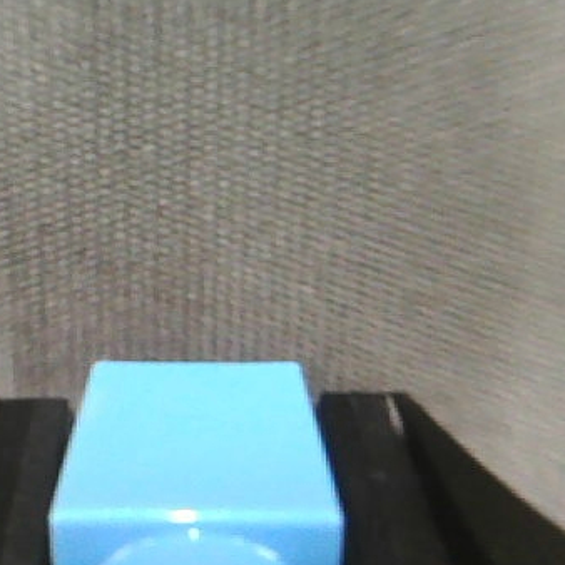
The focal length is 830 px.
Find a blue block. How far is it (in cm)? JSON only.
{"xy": [196, 515], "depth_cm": 8.1}
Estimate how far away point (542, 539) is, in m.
0.077
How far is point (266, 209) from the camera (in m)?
0.137
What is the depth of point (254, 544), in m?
0.081
